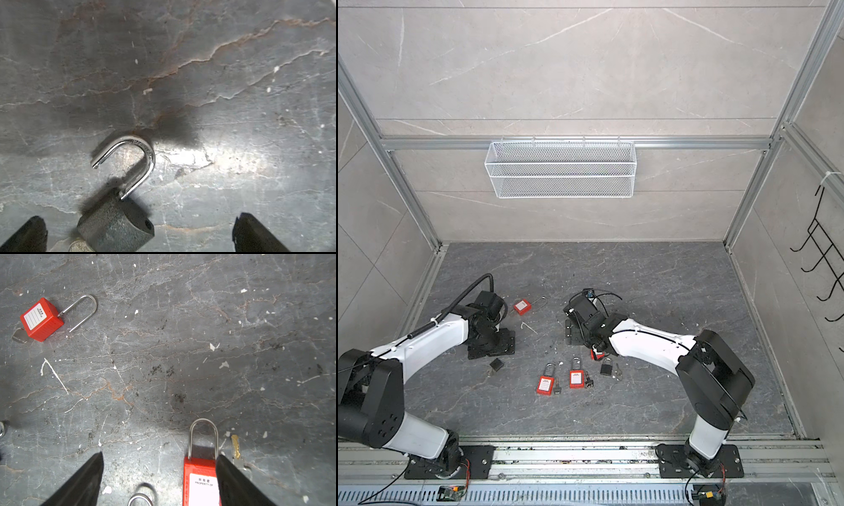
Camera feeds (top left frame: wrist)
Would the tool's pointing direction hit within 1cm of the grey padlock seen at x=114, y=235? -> no
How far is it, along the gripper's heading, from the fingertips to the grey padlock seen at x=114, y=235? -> 0.019m ahead.
